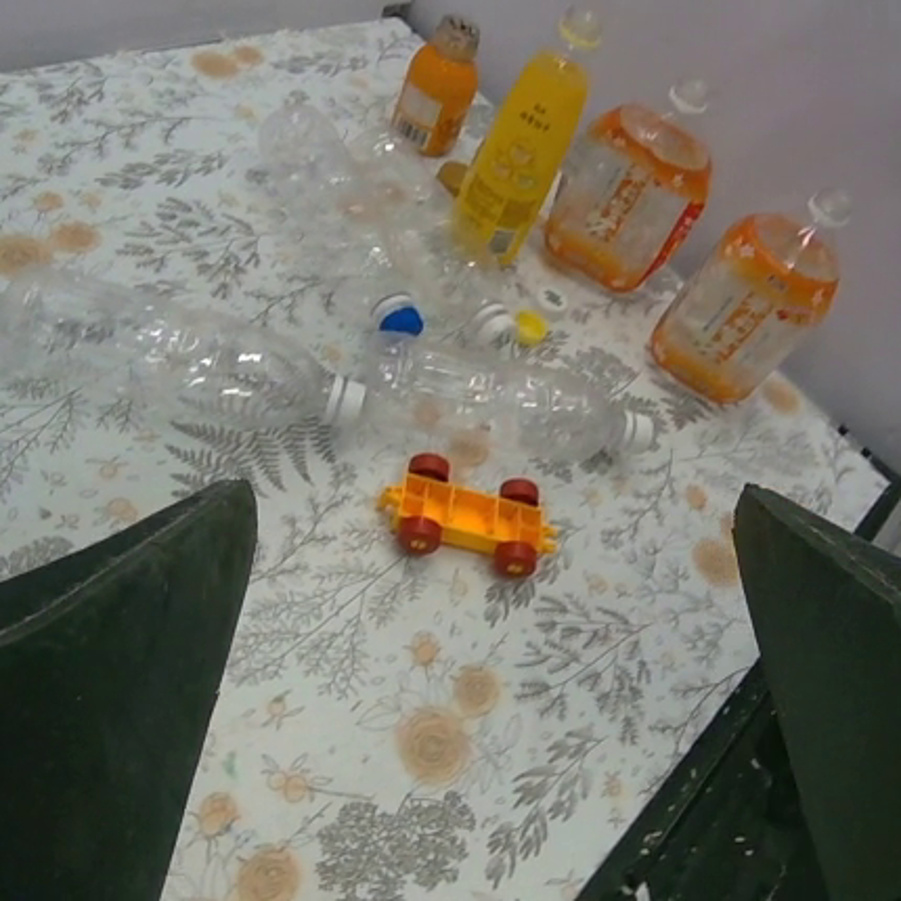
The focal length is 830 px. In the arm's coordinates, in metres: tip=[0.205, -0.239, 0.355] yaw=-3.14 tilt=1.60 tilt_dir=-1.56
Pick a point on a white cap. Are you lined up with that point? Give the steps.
White cap: at (344, 403)
Where the gripper would land if lowered straight down: (225, 880)
Gap right in the picture ≈ 0.008 m
Gap up in the picture ≈ 0.257 m
Picture right, in the arm's axes = (cos(yaw), sin(yaw)) = (cos(-3.14), sin(-3.14)) = (-1.000, -0.002)
Picture up, in the arm's axes = (-sin(yaw), cos(yaw)) = (0.002, -1.000)
Move = gap right * picture right + gap up * picture up = 0.008 * (-1.000, -0.002) + 0.257 * (0.002, -1.000) = (-0.007, -0.257) m
New position = tip + move = (0.205, -0.239) + (-0.007, -0.257) = (0.198, -0.496) m
Length of the move = sqrt((-0.007)^2 + (-0.257)^2) = 0.257 m
Lined up (within 0.02 m)? 0.257 >= 0.02, so no
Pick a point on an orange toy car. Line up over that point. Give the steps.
Orange toy car: at (438, 514)
Where the gripper would land if lowered straight down: (225, 880)
Gap right in the picture ≈ 0.084 m
Gap up in the picture ≈ 0.212 m
Picture right, in the arm's axes = (cos(yaw), sin(yaw)) = (cos(-3.14), sin(-3.14)) = (-1.000, -0.002)
Picture up, in the arm's axes = (-sin(yaw), cos(yaw)) = (0.002, -1.000)
Move = gap right * picture right + gap up * picture up = 0.084 * (-1.000, -0.002) + 0.212 * (0.002, -1.000) = (-0.084, -0.212) m
New position = tip + move = (0.205, -0.239) + (-0.084, -0.212) = (0.121, -0.451) m
Length of the move = sqrt((-0.084)^2 + (-0.212)^2) = 0.228 m
Lined up already (within 0.02 m)? 0.228 >= 0.02, so no
